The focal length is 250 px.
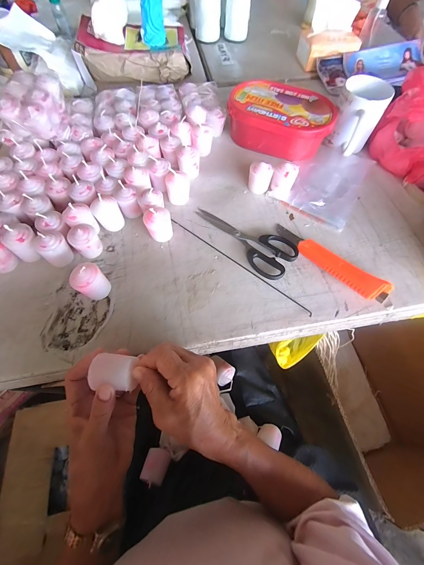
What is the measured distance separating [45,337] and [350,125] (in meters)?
0.59

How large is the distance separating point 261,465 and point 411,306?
0.952 ft

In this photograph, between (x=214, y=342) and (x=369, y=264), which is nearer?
(x=214, y=342)

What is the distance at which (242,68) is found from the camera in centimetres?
65.0

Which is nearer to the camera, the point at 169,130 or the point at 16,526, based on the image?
the point at 169,130

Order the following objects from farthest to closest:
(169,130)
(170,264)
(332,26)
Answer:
(332,26), (169,130), (170,264)

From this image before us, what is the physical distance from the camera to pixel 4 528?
2.271 feet

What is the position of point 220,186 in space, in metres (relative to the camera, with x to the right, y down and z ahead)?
(0.015, -0.170, 0.442)

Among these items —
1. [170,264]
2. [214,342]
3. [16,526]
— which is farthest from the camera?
[16,526]

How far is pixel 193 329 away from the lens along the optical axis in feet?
1.09

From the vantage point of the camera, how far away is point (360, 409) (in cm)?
73.5

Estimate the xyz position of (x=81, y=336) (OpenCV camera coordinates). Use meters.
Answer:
(-0.176, 0.072, 0.336)

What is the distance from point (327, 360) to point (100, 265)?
545 millimetres

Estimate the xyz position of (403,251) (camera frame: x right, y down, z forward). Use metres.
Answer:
(0.295, -0.048, 0.384)

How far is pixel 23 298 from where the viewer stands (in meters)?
0.35

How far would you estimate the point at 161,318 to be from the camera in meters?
0.34

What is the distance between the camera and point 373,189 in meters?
0.44

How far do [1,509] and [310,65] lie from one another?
1467 millimetres

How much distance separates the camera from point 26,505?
2.355ft

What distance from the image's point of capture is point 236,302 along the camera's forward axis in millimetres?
346

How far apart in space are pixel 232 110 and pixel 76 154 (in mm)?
282

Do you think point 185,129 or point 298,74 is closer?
point 185,129

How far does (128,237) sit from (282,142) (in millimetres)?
317
